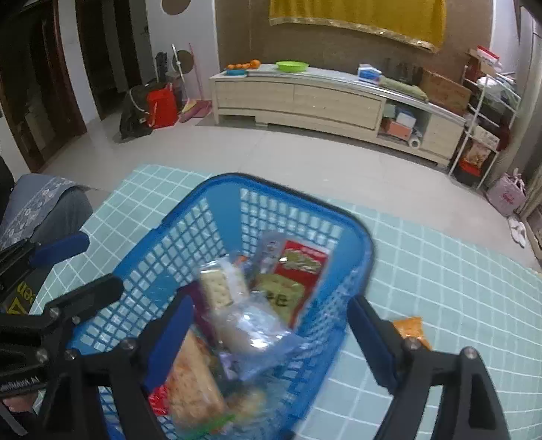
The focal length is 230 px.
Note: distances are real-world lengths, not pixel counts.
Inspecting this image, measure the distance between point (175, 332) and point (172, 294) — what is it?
0.506 ft

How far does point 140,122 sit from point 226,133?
73.4 cm

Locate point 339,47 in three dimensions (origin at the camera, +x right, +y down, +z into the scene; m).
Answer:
(0.470, -1.202, 1.197)

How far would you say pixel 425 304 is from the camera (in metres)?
0.253

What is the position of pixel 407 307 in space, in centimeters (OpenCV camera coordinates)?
(18.6, 11.5, 25.4)

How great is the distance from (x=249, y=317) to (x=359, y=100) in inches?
54.00

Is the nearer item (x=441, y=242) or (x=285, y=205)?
(x=285, y=205)

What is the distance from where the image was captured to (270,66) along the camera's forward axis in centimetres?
131.9

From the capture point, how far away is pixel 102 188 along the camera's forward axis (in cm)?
115.3

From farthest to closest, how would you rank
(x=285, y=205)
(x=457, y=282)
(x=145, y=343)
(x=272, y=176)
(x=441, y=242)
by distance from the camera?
(x=272, y=176), (x=441, y=242), (x=457, y=282), (x=285, y=205), (x=145, y=343)

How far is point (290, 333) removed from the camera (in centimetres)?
17.6

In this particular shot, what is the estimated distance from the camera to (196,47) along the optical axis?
1.381m

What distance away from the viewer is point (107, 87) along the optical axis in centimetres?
251.6

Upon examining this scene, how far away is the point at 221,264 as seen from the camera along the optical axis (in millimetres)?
227

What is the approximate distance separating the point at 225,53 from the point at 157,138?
872mm

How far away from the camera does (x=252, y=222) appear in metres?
0.262

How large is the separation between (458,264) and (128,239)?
1.872 ft

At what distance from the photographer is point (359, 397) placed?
182 millimetres

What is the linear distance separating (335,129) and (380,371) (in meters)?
1.485

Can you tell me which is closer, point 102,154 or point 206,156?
point 206,156

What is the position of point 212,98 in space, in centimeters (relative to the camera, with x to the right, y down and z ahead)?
(-40.1, -85.5, 140.2)

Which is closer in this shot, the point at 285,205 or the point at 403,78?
the point at 285,205

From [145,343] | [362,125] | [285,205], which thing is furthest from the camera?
[362,125]
